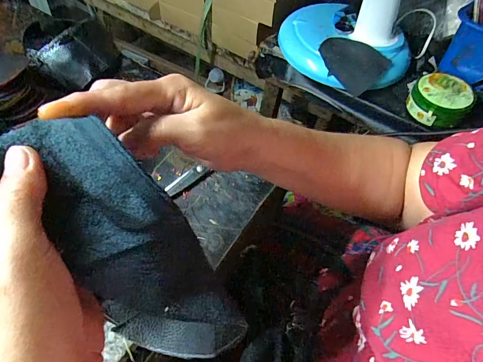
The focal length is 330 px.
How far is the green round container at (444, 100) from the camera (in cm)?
62.2
